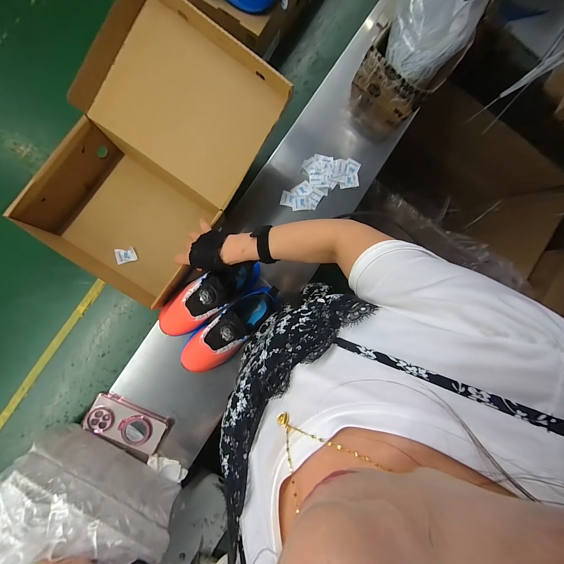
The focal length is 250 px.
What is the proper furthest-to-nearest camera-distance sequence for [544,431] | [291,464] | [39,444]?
1. [39,444]
2. [291,464]
3. [544,431]

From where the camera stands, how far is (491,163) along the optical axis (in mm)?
1033

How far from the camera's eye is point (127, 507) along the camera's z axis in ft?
1.462

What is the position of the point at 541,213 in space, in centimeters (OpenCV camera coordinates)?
(84.3, -22.2, 82.5)

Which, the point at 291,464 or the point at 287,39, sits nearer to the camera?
the point at 291,464

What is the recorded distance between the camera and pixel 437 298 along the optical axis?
0.634 feet

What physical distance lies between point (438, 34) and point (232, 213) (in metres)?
0.573

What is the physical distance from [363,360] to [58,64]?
3.014ft

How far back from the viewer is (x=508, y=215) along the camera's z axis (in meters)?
0.960

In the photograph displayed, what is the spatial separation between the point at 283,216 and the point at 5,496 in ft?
2.254

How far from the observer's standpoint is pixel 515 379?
14.7 cm

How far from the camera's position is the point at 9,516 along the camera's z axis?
1.274 ft

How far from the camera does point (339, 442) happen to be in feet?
0.580

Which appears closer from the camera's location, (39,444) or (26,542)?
(26,542)

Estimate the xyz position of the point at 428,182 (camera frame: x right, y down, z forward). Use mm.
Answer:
(675, -460, 1173)

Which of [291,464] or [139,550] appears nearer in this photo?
[291,464]

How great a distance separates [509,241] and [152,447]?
1288 millimetres

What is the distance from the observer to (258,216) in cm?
59.1

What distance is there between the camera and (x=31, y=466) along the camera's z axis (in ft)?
1.399

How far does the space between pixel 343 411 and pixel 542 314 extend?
0.464 feet

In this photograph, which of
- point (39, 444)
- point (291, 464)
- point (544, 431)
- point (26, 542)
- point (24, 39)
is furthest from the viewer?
point (24, 39)

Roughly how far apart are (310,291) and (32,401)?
63.9 centimetres

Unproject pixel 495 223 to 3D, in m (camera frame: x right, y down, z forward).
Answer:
(0.859, -0.236, 1.022)
